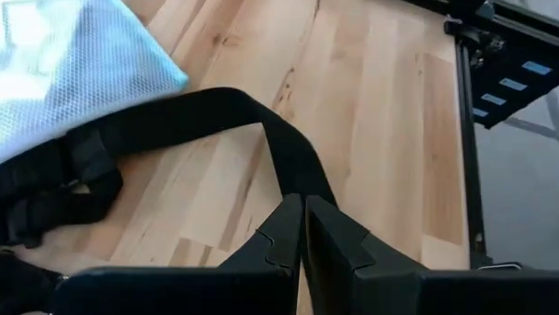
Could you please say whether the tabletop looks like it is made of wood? Yes, the tabletop has a visible wood grain.
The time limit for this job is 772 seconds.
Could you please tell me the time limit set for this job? The time limit for this job is 772 seconds.
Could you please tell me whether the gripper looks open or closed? Closed, or nearly so.
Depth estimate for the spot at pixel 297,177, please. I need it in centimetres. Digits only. 29
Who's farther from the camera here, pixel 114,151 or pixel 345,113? pixel 345,113
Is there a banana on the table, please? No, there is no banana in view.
